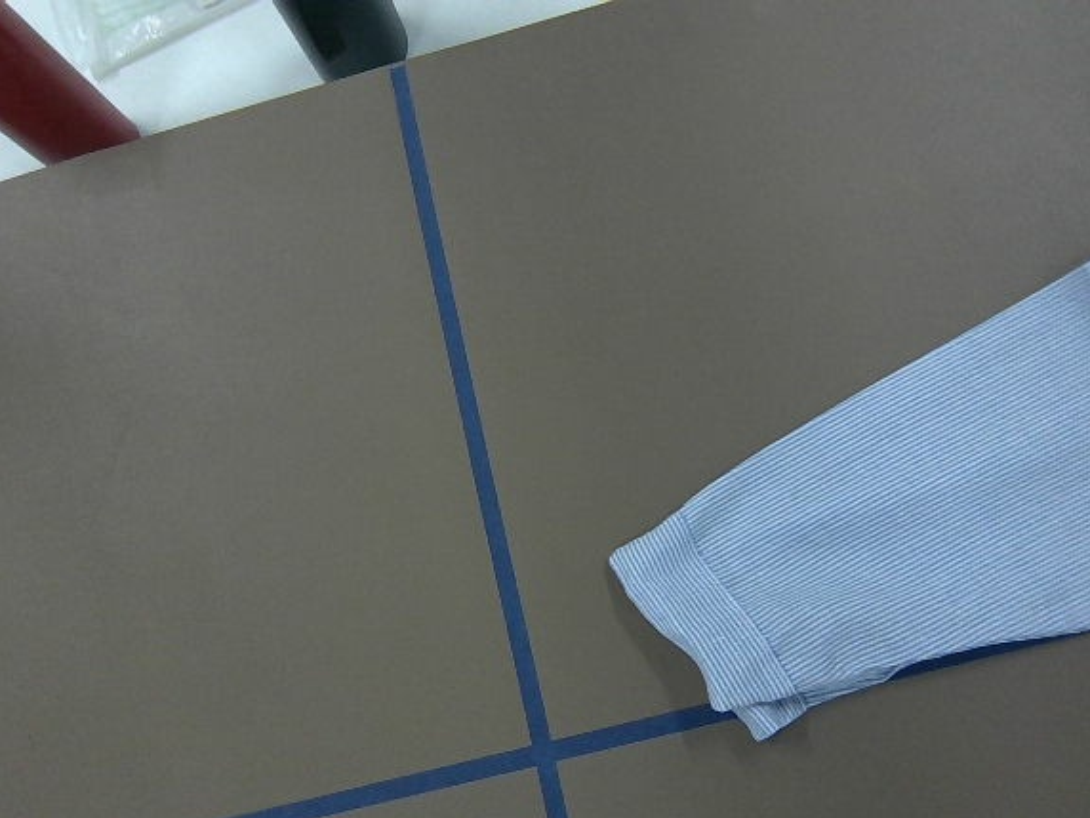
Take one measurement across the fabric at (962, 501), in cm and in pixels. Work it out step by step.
Actual span: about 14.5 cm
Edge pixels: (892, 376), (1040, 638)
Apparent span = sqrt((1040 - 892)^2 + (638 - 376)^2) = 301 px
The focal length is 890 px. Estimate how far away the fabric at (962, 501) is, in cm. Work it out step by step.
Distance from the camera = focal length * actual span / apparent span = 890 * 14.5 / 301 = 42.9 cm
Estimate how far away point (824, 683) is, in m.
0.42
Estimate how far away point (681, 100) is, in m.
0.50
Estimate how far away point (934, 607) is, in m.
0.43
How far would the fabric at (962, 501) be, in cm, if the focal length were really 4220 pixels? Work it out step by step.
Distance from the camera = focal length * actual span / apparent span = 4220 * 14.5 / 301 = 203.3 cm
